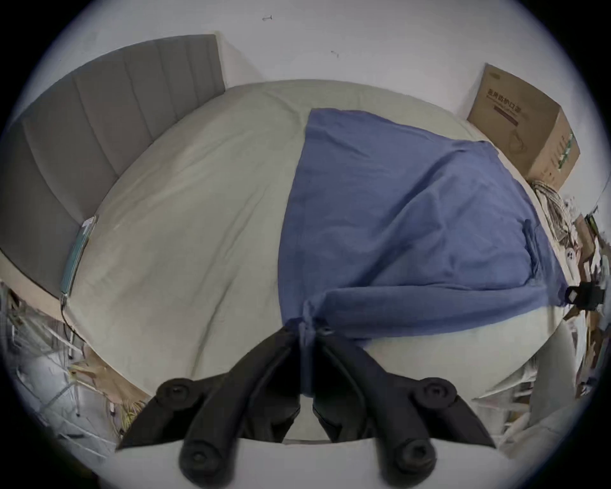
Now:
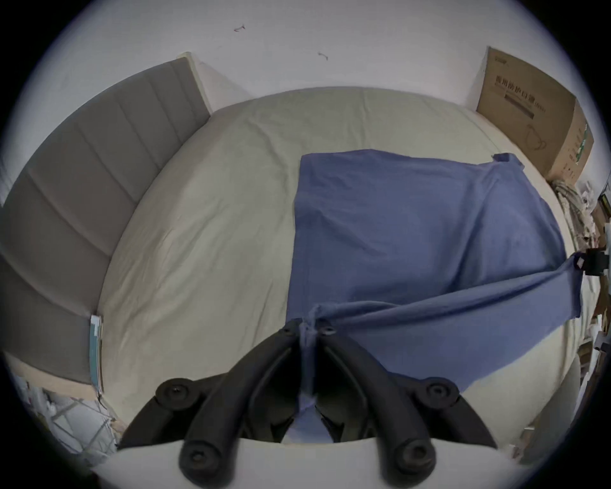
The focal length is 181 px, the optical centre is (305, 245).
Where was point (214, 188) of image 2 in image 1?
[236, 122]
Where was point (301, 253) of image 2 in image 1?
[309, 148]
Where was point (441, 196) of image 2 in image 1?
[417, 142]
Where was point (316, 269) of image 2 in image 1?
[319, 155]
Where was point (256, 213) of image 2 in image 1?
[273, 131]
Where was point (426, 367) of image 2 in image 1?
[418, 221]
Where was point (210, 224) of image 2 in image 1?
[232, 137]
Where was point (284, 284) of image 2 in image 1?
[294, 160]
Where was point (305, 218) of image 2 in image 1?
[312, 134]
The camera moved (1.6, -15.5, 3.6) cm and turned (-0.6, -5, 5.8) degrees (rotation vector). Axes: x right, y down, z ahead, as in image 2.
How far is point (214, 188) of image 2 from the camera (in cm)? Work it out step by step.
Match in image 1: (236, 122)
Lens distortion: too large to triangulate
Depth ~ 29.3 cm
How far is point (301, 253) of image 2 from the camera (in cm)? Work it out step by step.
Match in image 1: (309, 148)
Lens distortion: too large to triangulate
Depth ~ 20.2 cm
